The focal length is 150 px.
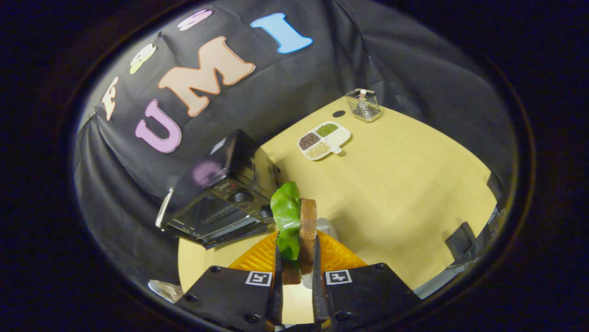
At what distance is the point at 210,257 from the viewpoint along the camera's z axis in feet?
1.149

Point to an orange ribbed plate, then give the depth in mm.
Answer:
[338, 256], 87 mm

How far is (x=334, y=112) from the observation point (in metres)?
0.540

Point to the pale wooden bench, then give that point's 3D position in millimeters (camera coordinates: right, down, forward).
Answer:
(405, 193), at (215, 50, 245)

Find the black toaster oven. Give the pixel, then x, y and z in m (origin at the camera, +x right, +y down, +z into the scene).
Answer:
(220, 193), at (-0.126, 0.041, 0.222)

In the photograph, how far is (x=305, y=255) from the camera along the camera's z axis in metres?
0.107

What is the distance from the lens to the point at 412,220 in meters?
0.208

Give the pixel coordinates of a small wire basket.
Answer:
[363,104]

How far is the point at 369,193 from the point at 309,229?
0.213 metres

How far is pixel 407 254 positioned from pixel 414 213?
9.3cm

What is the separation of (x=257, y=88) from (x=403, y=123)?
0.549m

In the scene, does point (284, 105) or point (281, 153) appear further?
point (284, 105)

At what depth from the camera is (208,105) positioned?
19.67 inches

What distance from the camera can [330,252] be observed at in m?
0.094

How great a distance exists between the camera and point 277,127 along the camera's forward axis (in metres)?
0.665

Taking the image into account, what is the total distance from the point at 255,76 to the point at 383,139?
0.532m

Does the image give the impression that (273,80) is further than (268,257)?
Yes

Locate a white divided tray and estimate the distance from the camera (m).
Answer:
(324, 139), 0.435 m

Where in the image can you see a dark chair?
(460, 240)

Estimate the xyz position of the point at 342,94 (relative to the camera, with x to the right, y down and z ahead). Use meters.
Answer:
(0.213, -0.421, 0.609)

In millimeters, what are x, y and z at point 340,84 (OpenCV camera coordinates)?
(197, -463, 564)

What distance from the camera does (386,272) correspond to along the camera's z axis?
5.4 cm

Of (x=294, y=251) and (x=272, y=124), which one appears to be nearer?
(x=294, y=251)
